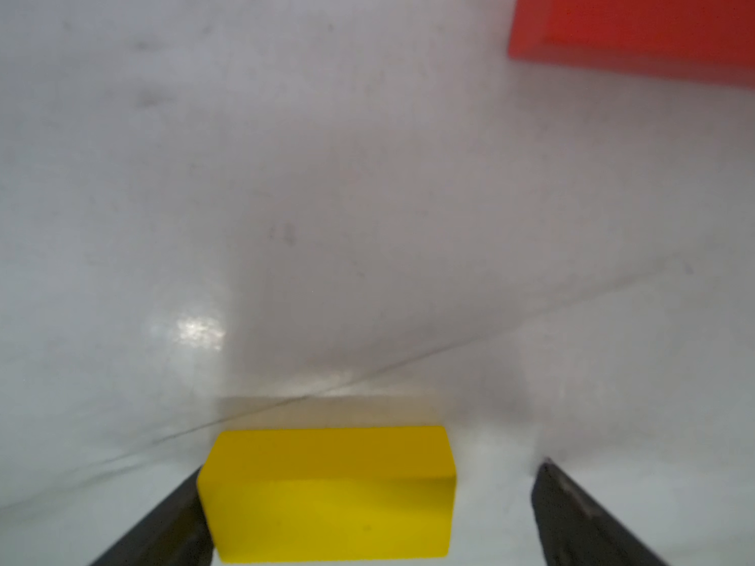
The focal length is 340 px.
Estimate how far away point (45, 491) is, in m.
0.099
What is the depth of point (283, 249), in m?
0.072
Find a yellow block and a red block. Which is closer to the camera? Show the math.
Yellow block: pixel (302, 493), depth ≈ 7.9 cm
Red block: pixel (734, 54), depth ≈ 4.7 cm
Compare the depths: 4.7 < 7.9
Closer to the camera: red block
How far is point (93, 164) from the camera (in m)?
0.065
